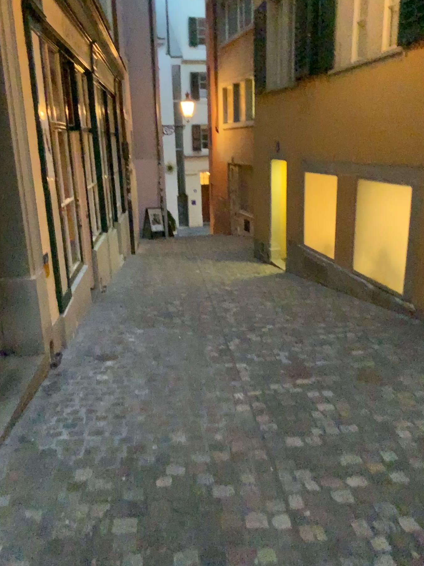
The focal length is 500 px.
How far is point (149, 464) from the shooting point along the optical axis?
2.41 m

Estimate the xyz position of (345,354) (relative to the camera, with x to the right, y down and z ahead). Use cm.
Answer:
(108, 58, 402)

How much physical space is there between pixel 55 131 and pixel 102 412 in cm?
251

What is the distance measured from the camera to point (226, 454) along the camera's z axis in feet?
8.12

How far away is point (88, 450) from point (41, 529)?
624mm

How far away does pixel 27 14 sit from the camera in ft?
11.9

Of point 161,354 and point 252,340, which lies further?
point 252,340

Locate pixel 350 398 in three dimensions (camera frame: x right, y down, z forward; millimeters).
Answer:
(894, 745, 3207)

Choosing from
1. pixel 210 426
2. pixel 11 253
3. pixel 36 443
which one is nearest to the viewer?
pixel 36 443

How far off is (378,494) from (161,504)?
37.7 inches

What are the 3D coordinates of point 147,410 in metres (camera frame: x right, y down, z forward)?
(-0.40, 0.77, 3.02)

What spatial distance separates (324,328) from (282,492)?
2.60 m

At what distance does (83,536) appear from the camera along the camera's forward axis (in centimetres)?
190

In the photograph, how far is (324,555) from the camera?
1.86m

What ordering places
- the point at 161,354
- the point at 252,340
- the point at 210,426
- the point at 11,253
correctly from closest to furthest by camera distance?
the point at 210,426 < the point at 11,253 < the point at 161,354 < the point at 252,340

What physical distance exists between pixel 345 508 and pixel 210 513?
58 centimetres

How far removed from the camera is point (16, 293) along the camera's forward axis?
11.6ft

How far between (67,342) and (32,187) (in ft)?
4.66

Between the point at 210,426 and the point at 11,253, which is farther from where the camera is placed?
the point at 11,253

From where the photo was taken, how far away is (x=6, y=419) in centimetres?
283

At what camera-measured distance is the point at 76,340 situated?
4.41 m

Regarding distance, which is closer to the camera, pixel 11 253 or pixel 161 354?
pixel 11 253

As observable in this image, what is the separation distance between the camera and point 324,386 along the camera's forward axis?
3.41 metres
